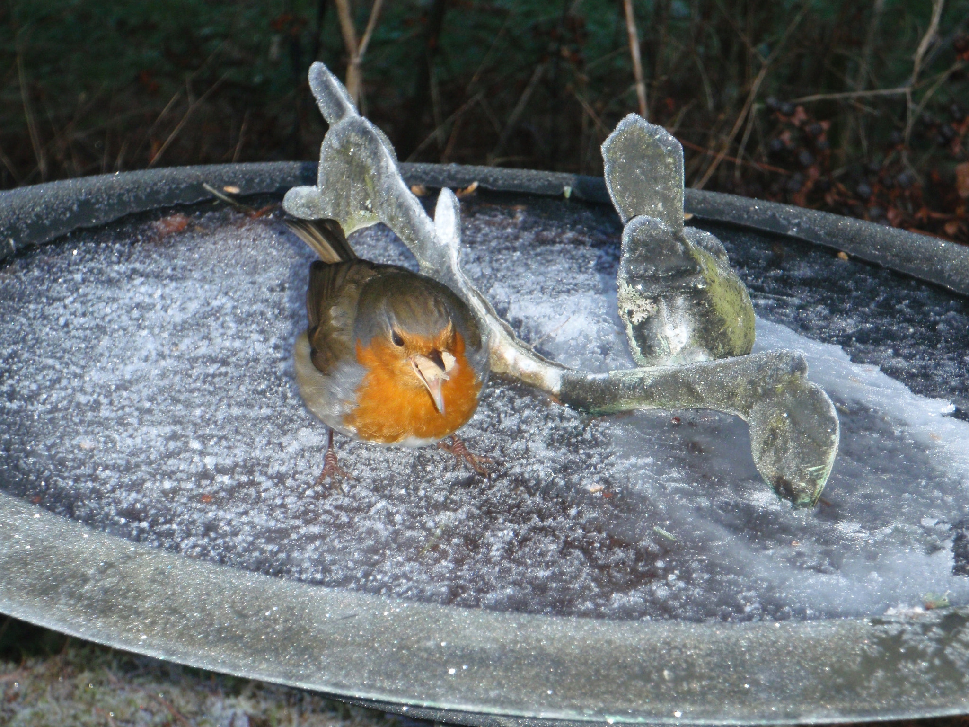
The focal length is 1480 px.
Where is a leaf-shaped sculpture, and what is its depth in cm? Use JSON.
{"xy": [438, 253], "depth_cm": 69.2}
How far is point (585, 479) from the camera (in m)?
0.616
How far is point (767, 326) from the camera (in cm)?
72.6
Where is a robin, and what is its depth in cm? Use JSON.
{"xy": [386, 353], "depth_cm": 60.1}
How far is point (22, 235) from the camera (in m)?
0.768
